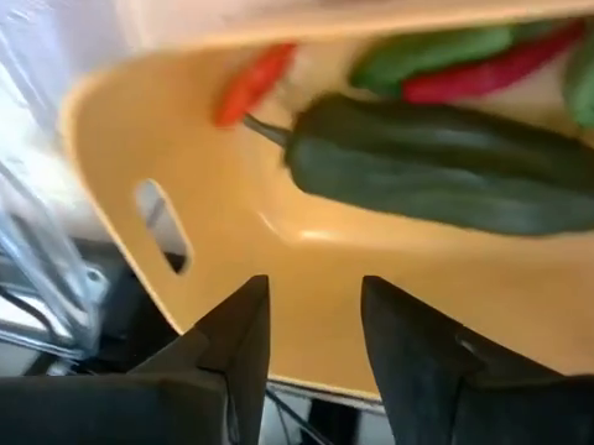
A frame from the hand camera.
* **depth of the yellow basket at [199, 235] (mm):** 181
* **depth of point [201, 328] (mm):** 75
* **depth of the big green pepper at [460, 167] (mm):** 141
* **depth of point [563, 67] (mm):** 137
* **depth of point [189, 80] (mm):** 157
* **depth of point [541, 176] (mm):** 136
